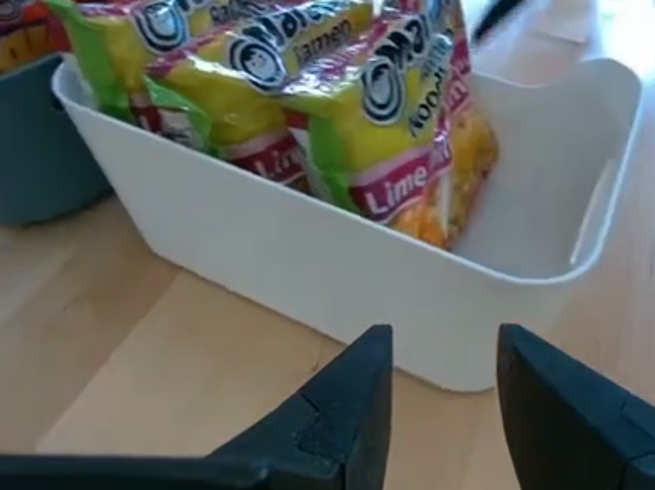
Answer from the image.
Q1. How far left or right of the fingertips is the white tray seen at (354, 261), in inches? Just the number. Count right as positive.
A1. -0.9

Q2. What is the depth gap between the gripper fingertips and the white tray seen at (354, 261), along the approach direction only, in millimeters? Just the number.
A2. 66

